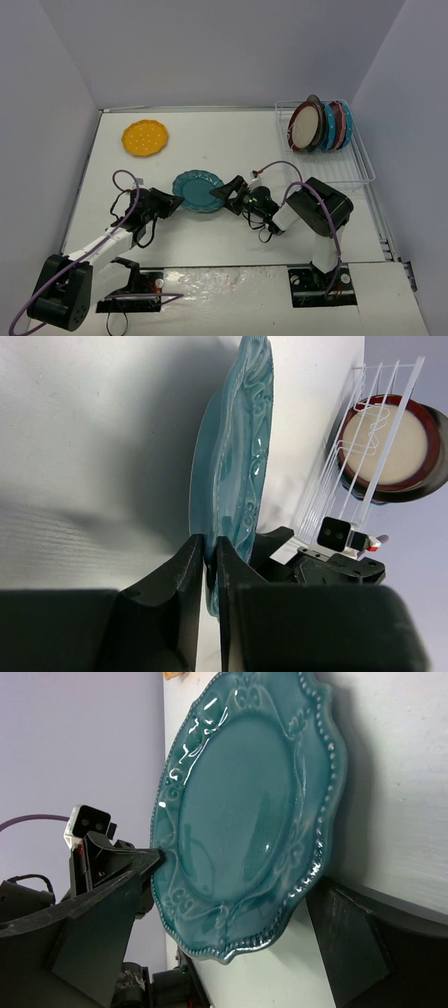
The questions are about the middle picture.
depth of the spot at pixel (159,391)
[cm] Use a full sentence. In camera coordinates, the spot at pixel (159,391) has a depth of 16.1 cm.
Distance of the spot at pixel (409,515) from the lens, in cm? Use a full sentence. The camera is separated from the spot at pixel (409,515) by 75.7 cm.
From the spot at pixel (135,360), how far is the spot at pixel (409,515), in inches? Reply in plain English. Straight-line distance, the spot at pixel (135,360) to the spot at pixel (409,515): 33.3 in.
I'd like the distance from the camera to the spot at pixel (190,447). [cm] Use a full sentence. In this image, the depth of the spot at pixel (190,447) is roughly 20.3 cm.
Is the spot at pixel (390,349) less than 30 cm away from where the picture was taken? no
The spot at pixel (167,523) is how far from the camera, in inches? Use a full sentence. The spot at pixel (167,523) appears at a camera distance of 8.2 in.
